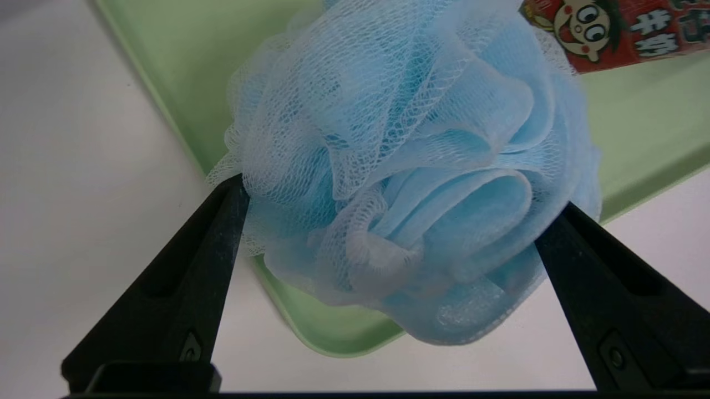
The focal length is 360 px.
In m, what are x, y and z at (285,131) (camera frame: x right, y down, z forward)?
(-0.019, -0.019, 0.098)

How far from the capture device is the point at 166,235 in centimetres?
18.5

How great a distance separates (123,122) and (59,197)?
0.161 ft

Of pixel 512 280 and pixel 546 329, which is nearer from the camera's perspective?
pixel 512 280

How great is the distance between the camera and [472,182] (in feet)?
0.296

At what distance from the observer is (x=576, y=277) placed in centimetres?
9.0

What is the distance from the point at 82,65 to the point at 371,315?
7.61 inches

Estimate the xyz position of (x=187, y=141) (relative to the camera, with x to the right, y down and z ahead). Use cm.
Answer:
(-8.3, -3.0, 17.6)

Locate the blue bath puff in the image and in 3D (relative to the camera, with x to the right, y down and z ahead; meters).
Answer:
(410, 166), at (0.014, -0.009, 0.090)

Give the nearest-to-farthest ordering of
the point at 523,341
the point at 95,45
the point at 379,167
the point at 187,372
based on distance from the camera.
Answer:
the point at 187,372, the point at 379,167, the point at 95,45, the point at 523,341

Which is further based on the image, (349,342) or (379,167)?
(349,342)

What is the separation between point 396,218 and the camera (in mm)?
93

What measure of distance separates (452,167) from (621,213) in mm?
192

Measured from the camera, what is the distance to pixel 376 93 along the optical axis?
0.088 meters

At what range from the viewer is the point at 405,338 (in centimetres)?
21.7

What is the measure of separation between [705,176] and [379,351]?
239 mm

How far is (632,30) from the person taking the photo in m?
0.147

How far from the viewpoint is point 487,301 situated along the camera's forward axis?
0.109 metres
